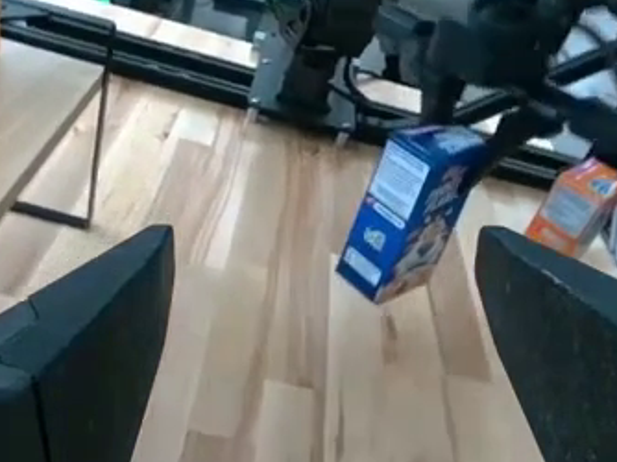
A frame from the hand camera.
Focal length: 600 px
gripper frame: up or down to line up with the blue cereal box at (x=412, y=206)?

down

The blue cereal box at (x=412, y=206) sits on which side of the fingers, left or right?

right

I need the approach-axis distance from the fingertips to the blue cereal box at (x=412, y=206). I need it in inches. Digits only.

10.5

